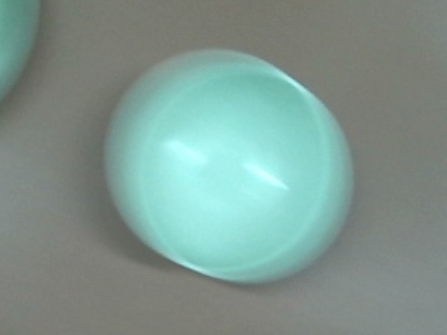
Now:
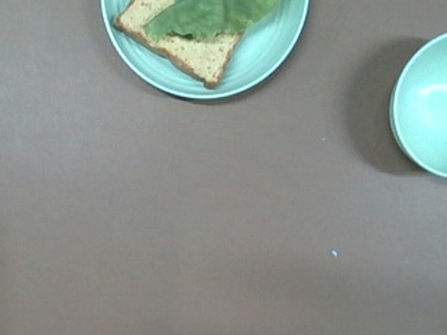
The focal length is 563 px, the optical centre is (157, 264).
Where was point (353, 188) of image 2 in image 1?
[96, 284]
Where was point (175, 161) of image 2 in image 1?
out of view
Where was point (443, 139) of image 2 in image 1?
[223, 220]
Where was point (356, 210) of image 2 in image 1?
[100, 316]
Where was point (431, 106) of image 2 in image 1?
[206, 172]
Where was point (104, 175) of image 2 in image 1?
out of view
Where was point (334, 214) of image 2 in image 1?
[68, 321]
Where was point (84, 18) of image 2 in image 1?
out of view
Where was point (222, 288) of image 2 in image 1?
out of view
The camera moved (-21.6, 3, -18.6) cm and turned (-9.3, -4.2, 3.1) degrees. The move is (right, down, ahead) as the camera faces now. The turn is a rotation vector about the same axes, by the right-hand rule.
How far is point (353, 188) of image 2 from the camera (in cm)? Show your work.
Match in image 1: (96, 284)
Lens distortion: small
Corrected for the turn = (96, 284) rotated by (9.3, 4.2, -3.1) degrees = (136, 195)
Disparity in x = 136 − 353 = -217 px
Pixels from centre = 136 − 157 = -21 px
Depth = (focal length × move right − pixels from centre × move ahead) / disparity = (563 × (-21.6) − (-21) × (-18.6)) / (-217) = (-12160.8 − 390.6) / (-217) = -12551.4 / (-217) = 57.8 cm
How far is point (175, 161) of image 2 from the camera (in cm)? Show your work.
Match in image 1: out of view, so can't triangulate
Estimated depth ≈ 57.7 cm
